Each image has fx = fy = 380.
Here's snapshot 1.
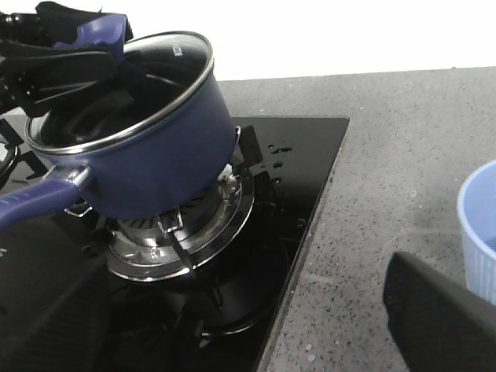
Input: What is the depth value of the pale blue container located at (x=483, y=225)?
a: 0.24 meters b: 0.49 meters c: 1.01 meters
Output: a
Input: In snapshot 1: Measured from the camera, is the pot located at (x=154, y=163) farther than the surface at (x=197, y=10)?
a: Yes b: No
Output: b
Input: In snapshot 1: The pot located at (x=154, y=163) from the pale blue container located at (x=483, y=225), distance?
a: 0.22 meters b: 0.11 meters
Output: a
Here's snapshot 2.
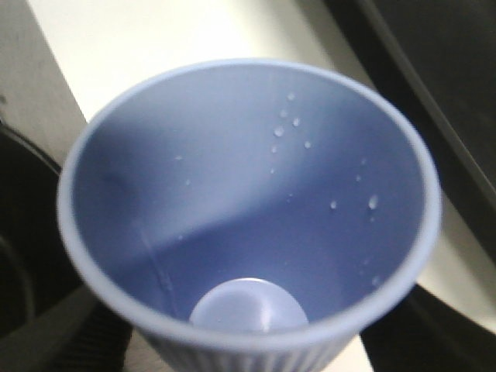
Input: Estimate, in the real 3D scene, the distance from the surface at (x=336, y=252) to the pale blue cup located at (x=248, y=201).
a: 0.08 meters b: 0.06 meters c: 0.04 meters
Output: c
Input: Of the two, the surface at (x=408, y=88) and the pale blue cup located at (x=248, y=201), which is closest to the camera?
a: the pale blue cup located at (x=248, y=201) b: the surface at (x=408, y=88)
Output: a
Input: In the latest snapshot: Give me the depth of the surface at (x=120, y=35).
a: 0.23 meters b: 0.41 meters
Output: b
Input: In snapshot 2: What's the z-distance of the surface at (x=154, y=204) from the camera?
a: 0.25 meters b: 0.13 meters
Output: b
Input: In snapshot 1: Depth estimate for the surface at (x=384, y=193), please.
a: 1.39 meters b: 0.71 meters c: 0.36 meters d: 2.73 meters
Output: c
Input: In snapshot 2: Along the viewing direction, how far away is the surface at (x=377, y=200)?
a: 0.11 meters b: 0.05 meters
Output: a
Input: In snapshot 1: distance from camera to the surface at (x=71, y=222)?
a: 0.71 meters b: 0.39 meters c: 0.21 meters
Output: b
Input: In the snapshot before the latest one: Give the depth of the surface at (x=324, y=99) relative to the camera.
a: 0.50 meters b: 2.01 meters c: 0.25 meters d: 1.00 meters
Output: a
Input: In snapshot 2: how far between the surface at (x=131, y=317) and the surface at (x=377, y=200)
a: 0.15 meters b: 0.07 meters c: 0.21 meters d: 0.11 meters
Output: b
